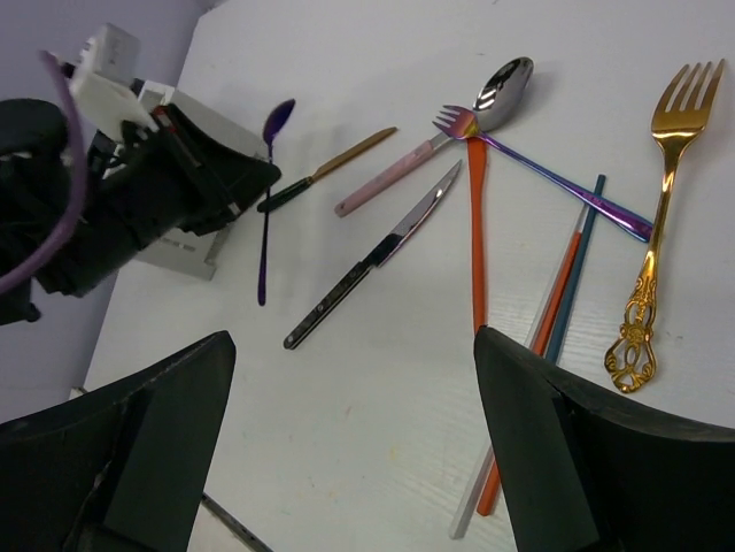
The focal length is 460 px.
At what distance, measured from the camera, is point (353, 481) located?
0.35 m

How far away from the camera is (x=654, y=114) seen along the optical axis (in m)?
0.25

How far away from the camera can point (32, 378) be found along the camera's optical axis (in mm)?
730

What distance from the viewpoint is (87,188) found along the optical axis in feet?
0.89

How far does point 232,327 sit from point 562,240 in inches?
14.26

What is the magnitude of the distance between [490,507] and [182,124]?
0.34m

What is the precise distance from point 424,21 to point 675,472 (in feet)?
1.53

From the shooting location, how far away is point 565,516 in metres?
0.08

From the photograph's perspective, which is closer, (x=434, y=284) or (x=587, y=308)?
(x=587, y=308)

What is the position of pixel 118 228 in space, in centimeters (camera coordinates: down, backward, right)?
(-3.4, -29.9, -16.6)

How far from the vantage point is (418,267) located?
0.36 meters

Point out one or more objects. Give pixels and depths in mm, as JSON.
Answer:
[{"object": "gold fork", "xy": [659, 219], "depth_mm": 249}, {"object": "purple iridescent handle", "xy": [563, 184], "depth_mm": 299}, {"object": "silver knife", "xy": [372, 257], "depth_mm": 392}, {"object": "silver spoon", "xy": [505, 84], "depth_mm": 323}, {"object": "pink-handled spoon", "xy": [386, 184], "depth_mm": 404}]

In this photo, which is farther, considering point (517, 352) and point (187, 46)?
point (187, 46)

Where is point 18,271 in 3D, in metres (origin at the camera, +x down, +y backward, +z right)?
(-0.004, -0.265, -0.207)

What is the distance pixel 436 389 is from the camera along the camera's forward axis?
325mm

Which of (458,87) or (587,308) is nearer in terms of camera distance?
(587,308)

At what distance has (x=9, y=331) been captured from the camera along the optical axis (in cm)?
70.1

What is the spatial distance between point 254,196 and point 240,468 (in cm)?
26.3
